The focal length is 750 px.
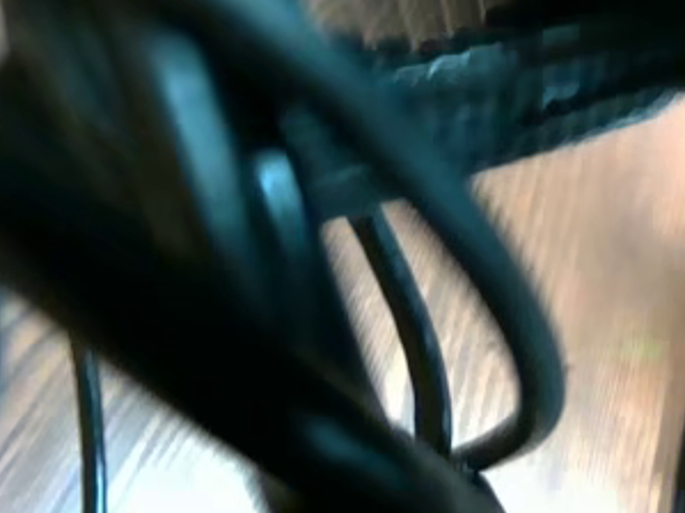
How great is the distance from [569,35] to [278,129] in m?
0.033

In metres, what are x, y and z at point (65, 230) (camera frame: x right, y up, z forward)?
(-0.018, 0.002, 0.051)

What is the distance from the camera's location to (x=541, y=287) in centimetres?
36.9

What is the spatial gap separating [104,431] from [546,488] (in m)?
0.205

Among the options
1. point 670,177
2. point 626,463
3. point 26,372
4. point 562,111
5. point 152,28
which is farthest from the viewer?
point 670,177

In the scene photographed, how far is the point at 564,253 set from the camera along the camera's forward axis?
0.385 metres

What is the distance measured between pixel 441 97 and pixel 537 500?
12.35 inches

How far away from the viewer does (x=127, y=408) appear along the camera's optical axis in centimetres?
25.0

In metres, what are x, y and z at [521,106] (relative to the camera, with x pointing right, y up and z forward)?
(0.018, 0.015, 0.071)

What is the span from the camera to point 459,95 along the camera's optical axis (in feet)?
0.221

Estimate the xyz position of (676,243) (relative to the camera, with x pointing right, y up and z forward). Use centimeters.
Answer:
(21.0, 0.8, 44.6)

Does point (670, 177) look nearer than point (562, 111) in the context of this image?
No

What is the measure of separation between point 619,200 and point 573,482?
6.53 inches

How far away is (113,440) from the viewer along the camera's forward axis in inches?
9.68

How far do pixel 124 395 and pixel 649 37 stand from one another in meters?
0.215

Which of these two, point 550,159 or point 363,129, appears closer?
point 363,129

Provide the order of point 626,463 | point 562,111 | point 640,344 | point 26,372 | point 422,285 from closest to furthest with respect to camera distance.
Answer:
point 562,111 → point 26,372 → point 422,285 → point 626,463 → point 640,344

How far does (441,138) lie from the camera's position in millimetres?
66

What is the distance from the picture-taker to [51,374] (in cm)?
24.0

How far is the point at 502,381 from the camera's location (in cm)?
34.3

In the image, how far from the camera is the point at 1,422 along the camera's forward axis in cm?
23.0

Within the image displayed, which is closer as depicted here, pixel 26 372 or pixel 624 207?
pixel 26 372
